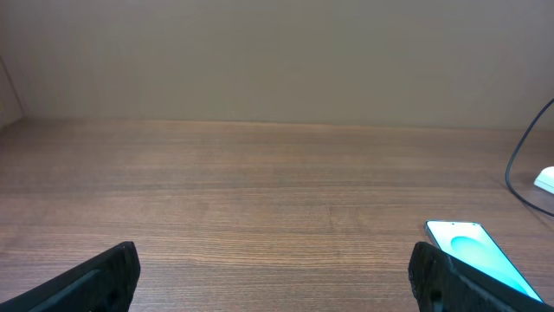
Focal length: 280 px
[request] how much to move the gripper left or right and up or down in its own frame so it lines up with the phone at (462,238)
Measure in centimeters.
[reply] Move the gripper 22.0 cm right and 16.1 cm down.
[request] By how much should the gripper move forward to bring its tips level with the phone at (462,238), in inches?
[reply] The phone at (462,238) is 7.3 in ahead.
